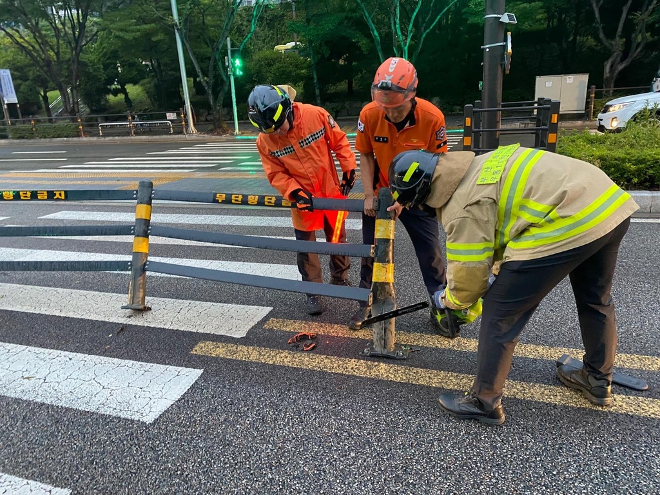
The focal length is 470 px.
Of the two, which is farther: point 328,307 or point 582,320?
point 328,307

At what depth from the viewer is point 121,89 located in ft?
113

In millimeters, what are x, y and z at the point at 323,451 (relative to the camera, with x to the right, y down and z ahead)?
(-30, 1014, 2359)

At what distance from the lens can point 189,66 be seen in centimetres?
3170

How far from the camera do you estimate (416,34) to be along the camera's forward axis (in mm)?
25625

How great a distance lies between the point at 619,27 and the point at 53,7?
26464 mm

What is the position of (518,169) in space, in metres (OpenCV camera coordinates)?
(0.83, -0.35, 2.10)

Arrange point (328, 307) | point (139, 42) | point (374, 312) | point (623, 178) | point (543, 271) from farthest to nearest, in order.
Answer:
point (139, 42)
point (623, 178)
point (328, 307)
point (374, 312)
point (543, 271)

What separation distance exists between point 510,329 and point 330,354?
1.33 metres

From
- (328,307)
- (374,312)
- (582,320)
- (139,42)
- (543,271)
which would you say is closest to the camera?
(543,271)

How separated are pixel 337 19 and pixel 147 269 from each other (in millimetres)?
21464

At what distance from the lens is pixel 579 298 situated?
8.17 ft

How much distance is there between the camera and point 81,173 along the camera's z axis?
1249 cm

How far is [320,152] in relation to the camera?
12.4ft

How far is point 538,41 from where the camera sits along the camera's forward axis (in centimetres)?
2952

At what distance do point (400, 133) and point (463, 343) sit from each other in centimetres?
153

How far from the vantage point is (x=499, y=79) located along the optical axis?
8062 millimetres

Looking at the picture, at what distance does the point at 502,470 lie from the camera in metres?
2.19

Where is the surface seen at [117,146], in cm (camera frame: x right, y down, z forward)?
(-928, -441, 2073)

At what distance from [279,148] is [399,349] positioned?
1786 millimetres

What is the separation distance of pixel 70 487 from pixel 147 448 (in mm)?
363

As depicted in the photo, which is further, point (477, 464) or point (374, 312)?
point (374, 312)

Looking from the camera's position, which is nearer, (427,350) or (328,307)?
(427,350)
